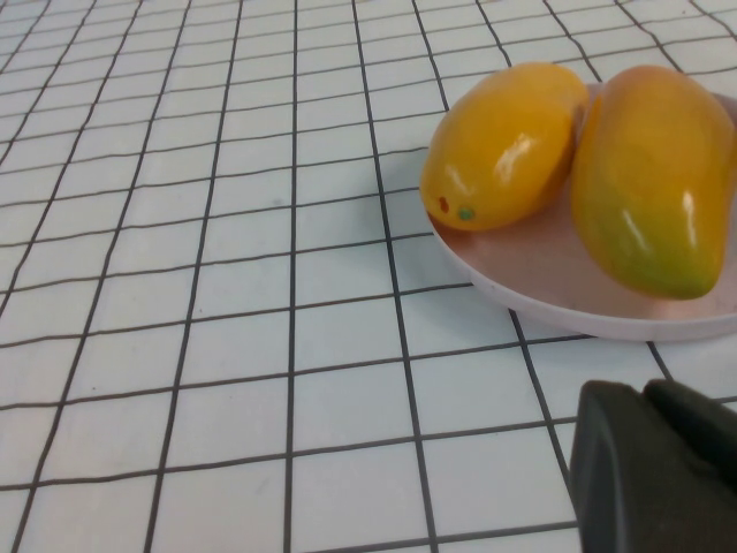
[request] How far back from the lens is the pink plate at x=541, y=283, in centimetres?
[reply] 30.7 centimetres.
[request] How far back from the lens is the spot at pixel x=76, y=520, in centimetres?
[reply] 25.4 centimetres.
[request] How far back from the lens is the spot at pixel x=308, y=165, in centimetres?
[reply] 40.9 centimetres.
[request] How far back from the lens is the spot at pixel x=418, y=433, in centimetres?
[reply] 26.1 centimetres.
[request] How far back from the lens is the spot at pixel x=350, y=380, in centimetres?
[reply] 28.4 centimetres.
[request] How far back from the lens is the spot at pixel x=609, y=399, in centimetres?
[reply] 10.3 centimetres.
[request] Is the spot at pixel x=491, y=515 at less than 40 centimetres from the camera? Return a boolean.
[reply] True
[request] Based on this photo, what's the distance between the spot at pixel x=308, y=165 and the pink plate at x=541, y=283, in centimetres?
[reply] 16.6 centimetres.
